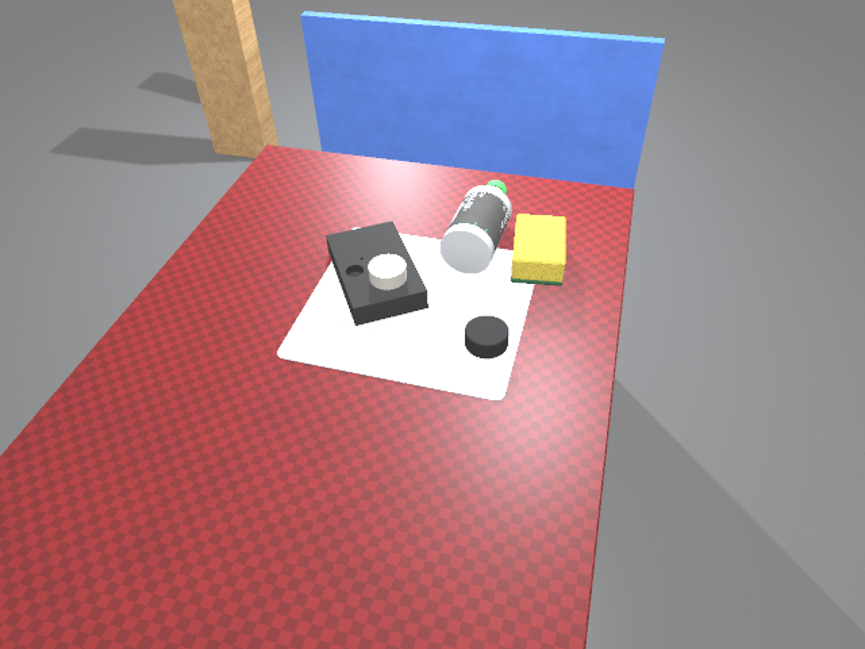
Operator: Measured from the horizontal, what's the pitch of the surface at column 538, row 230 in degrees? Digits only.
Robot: 0
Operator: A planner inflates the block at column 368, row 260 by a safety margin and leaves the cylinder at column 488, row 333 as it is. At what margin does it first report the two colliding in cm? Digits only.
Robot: 7
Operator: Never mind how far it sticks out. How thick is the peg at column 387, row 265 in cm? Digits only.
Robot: 5
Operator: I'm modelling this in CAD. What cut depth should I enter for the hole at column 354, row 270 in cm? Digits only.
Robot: 1
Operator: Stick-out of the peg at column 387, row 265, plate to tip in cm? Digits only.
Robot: 2
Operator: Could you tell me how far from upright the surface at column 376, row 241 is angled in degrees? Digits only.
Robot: 90
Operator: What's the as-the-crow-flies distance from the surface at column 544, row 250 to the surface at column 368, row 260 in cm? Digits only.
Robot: 22
